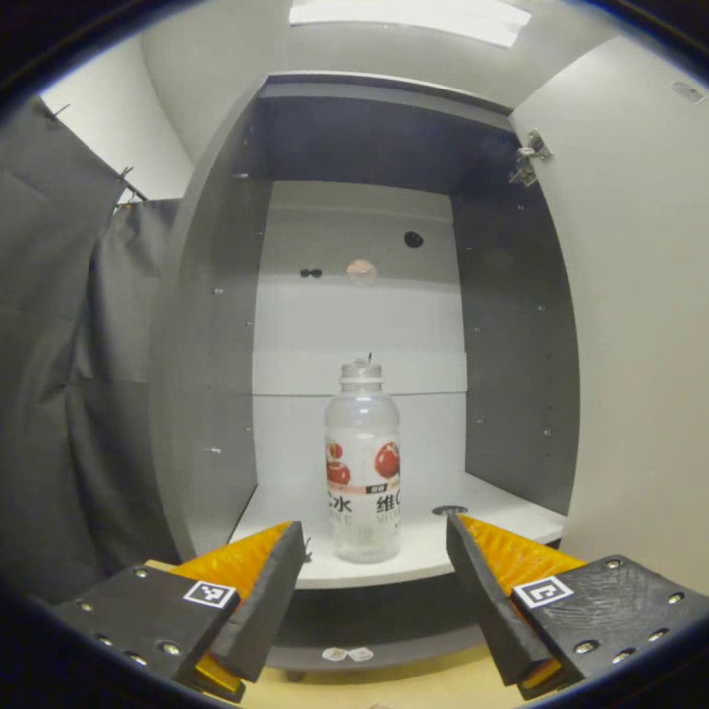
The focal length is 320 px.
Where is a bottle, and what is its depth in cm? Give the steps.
Position in the image: (363, 453)
Endpoints: (326, 460), (399, 460)
Apparent size = 399 − 326 = 73 px
True size ≈ 6.0 cm
Distance = focal length × true size / apparent size = 320 × 6.0 / 73 = 26.3 cm
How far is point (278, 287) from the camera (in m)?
0.490
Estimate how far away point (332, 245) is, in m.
0.522
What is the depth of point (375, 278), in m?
0.529
